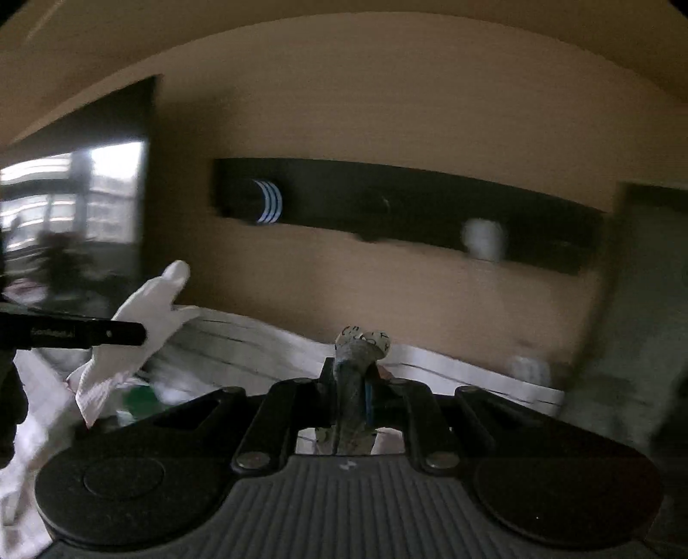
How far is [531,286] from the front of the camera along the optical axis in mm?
333

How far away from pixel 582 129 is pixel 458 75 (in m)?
0.16

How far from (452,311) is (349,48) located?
1.169 ft

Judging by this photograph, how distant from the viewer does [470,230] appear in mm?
327

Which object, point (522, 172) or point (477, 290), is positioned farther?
point (477, 290)

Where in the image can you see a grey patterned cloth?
[359,344]

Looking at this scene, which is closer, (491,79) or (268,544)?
(268,544)

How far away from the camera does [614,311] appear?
263 mm

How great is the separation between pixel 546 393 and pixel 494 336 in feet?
0.34

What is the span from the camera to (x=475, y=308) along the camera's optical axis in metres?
0.36

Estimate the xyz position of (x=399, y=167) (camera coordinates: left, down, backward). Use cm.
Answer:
(-6.0, -14.4, -32.8)

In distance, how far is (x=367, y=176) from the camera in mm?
341

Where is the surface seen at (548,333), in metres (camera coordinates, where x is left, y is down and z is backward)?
(-0.262, 0.049, -0.343)

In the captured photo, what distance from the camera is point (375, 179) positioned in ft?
1.11

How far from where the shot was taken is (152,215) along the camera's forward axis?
1.465 feet

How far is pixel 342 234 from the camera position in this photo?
1.238ft

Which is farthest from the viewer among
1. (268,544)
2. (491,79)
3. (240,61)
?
(240,61)

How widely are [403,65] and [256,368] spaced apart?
449 millimetres
